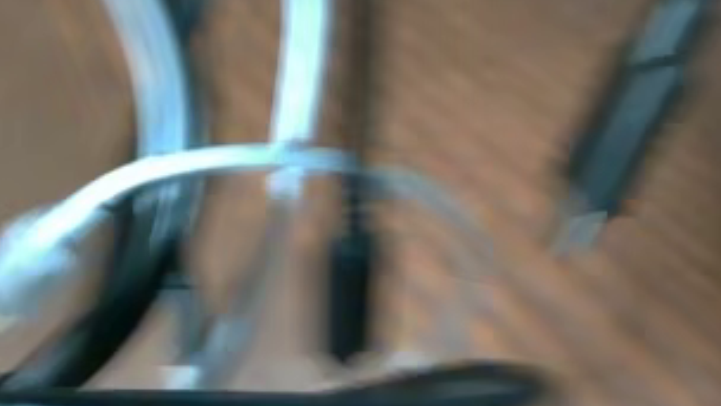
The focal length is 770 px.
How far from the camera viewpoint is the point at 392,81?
0.28 metres

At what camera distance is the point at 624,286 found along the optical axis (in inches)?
9.05

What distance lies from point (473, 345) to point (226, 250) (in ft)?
0.32

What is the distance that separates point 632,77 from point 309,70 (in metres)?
0.12

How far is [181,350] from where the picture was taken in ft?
0.90

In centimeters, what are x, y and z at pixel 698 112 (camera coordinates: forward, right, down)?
(24.1, 10.3, -2.7)

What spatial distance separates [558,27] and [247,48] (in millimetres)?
121

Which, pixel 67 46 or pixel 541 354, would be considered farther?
pixel 67 46

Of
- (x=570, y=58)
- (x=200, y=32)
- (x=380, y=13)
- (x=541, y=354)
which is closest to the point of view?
(x=541, y=354)

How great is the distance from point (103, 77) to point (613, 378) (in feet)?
0.79

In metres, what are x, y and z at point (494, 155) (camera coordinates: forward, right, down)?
(0.259, 0.044, -0.015)

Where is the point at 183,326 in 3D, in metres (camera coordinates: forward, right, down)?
(0.276, -0.065, 0.045)

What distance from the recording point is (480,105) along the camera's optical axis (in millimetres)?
267

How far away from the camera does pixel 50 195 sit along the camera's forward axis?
321 mm

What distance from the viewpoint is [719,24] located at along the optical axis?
0.25 metres

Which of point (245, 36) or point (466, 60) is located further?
point (245, 36)

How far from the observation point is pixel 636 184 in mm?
239

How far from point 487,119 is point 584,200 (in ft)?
0.14

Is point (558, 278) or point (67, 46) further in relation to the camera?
point (67, 46)

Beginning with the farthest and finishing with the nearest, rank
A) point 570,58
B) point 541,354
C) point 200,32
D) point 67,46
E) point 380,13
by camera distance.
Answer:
1. point 67,46
2. point 200,32
3. point 380,13
4. point 570,58
5. point 541,354

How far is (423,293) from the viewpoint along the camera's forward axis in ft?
0.82

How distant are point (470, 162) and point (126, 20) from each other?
0.17 metres

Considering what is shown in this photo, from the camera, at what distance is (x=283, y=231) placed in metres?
0.28
